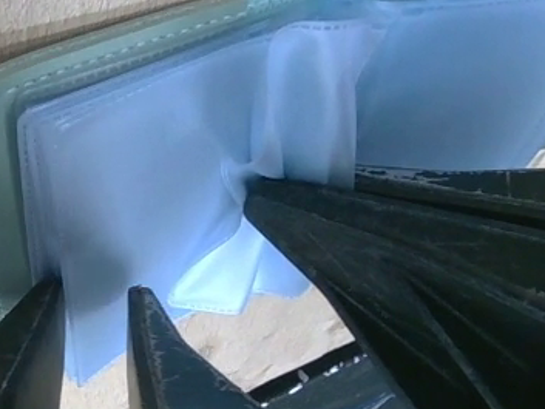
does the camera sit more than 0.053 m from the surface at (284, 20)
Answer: yes
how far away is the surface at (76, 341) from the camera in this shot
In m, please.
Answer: 0.151 m
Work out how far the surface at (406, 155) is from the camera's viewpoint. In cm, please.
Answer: 17.2 cm
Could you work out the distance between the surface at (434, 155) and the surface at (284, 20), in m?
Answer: 0.066 m
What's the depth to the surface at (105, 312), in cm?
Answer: 15.1 cm
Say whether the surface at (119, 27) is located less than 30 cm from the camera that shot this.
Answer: yes
